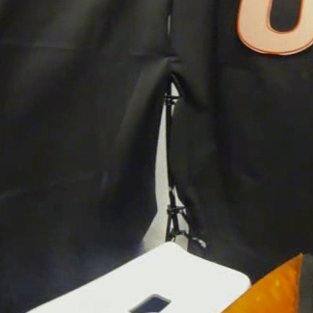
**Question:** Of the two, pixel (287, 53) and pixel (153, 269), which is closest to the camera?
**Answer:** pixel (153, 269)

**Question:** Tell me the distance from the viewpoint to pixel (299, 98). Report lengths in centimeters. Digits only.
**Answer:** 96.0

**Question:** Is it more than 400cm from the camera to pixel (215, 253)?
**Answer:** Nope.

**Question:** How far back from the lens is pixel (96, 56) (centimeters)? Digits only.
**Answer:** 97.1

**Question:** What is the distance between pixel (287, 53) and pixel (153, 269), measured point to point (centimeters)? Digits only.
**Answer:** 88.7

